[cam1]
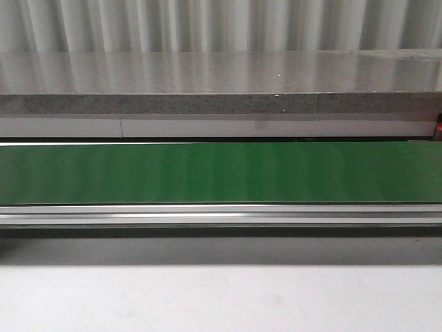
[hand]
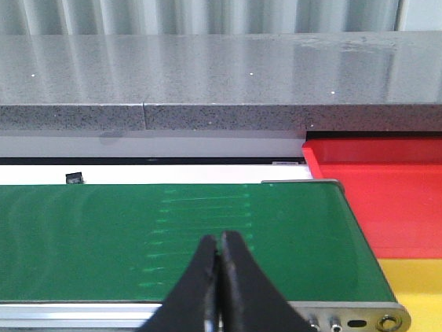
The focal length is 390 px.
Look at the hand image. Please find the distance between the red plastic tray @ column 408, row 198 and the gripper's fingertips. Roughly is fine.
Roughly 16 inches.

